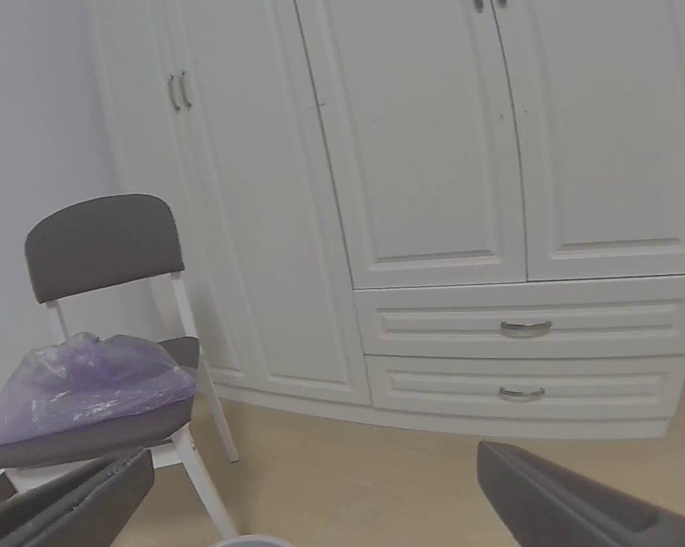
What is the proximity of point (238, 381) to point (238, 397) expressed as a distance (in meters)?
0.09

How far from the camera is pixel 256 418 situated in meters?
1.13

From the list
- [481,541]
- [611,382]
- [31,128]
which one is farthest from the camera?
[31,128]

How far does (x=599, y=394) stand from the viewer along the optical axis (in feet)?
2.35

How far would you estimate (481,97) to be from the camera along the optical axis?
2.050 feet

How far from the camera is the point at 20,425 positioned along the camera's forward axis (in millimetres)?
416

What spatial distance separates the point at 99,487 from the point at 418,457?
95.5 cm

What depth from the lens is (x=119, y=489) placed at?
2.53 inches

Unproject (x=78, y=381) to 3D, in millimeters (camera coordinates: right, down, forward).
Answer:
(-486, 203, 539)

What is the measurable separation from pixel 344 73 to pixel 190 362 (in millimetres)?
683

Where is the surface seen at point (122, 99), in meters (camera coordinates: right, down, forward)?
(-0.702, -0.568, 0.954)

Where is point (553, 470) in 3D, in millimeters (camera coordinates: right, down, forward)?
(51, 46, 72)

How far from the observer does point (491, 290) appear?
74.0cm

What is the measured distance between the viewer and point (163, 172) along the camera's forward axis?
986 millimetres

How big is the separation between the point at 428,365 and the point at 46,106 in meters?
1.53

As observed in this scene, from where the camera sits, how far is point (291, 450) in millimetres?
967

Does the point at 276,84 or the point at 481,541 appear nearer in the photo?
the point at 481,541

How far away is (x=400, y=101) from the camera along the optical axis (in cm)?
68.3

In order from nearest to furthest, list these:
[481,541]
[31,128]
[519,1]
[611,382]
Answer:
1. [519,1]
2. [481,541]
3. [611,382]
4. [31,128]

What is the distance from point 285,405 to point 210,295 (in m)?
0.44

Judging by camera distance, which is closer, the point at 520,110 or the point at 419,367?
the point at 520,110

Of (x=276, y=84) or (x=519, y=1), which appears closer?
(x=519, y=1)

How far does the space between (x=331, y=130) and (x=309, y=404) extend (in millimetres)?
811
